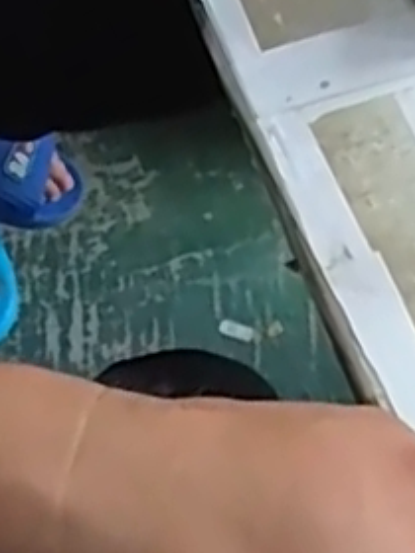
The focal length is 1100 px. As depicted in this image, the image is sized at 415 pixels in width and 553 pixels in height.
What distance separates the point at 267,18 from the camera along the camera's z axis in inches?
17.69

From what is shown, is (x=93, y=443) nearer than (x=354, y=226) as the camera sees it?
Yes

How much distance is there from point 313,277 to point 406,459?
131mm

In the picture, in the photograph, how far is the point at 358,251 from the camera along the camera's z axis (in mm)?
402

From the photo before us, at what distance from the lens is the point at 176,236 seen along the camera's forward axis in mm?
1277

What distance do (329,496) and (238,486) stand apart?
0.02m

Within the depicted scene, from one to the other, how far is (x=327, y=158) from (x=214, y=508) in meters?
0.20

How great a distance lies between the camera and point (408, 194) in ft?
1.35

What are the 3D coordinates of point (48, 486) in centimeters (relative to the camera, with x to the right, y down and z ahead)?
(-3.6, 4.7, 25.8)

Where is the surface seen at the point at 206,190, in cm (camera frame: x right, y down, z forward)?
(-0.1, -10.1, 128.5)

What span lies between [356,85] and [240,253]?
2.701 ft

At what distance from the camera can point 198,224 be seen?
1273mm

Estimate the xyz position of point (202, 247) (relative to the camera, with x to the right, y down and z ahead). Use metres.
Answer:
(-0.006, -0.034, 1.266)

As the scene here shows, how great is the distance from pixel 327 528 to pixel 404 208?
0.18 metres

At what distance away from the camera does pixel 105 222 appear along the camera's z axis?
1.28m

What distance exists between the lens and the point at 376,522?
0.26m

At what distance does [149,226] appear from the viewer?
128.4 cm

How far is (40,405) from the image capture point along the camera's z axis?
0.895 ft

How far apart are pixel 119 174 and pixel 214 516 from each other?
42.04 inches
